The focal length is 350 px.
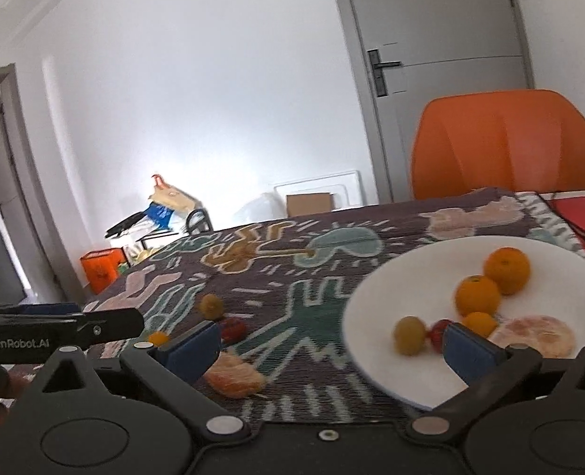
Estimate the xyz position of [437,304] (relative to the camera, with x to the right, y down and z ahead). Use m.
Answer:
(0.120, 0.056, 0.271)

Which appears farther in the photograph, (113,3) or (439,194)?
(113,3)

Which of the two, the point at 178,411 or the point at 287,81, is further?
the point at 287,81

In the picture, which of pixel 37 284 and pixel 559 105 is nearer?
pixel 559 105

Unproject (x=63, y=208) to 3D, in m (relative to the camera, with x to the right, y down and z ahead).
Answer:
(-1.840, -0.234, 2.370)

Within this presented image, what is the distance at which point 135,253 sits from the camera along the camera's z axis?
216.8 cm

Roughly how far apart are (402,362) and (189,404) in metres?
0.19

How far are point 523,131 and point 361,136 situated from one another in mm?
1064

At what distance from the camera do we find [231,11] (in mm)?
1576

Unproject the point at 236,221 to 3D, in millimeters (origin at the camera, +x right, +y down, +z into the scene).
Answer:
(-304, -89, 1905)

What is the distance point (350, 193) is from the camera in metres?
1.77

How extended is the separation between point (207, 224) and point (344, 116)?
1.02 meters

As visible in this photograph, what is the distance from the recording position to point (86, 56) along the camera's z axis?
1.91m

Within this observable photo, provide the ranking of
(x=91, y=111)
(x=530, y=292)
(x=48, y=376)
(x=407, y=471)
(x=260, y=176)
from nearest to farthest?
1. (x=407, y=471)
2. (x=48, y=376)
3. (x=530, y=292)
4. (x=260, y=176)
5. (x=91, y=111)

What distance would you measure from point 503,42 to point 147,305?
69.81 inches

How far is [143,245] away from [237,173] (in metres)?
0.79

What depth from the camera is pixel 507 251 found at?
0.25 m

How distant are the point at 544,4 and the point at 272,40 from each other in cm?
130.5

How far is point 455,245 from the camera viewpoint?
0.989 ft

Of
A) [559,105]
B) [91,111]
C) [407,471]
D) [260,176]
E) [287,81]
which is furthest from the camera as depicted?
[91,111]

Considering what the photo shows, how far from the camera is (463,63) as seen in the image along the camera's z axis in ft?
4.50

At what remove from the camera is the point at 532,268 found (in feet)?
0.81

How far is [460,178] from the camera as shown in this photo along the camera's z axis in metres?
0.69
